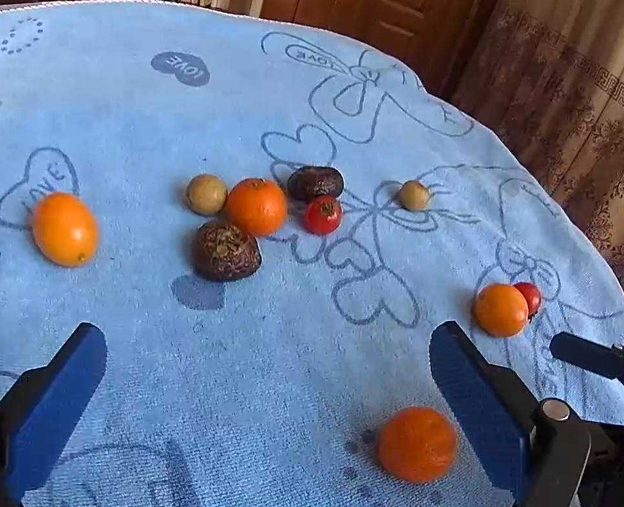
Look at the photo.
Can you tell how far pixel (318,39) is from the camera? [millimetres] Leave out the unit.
531
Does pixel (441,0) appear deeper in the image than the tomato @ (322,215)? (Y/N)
Y
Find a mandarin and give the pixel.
(257,207)
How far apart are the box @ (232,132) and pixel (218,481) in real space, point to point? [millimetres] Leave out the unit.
not in frame
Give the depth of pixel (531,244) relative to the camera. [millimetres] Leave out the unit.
356
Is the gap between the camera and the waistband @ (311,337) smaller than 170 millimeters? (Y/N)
not in frame
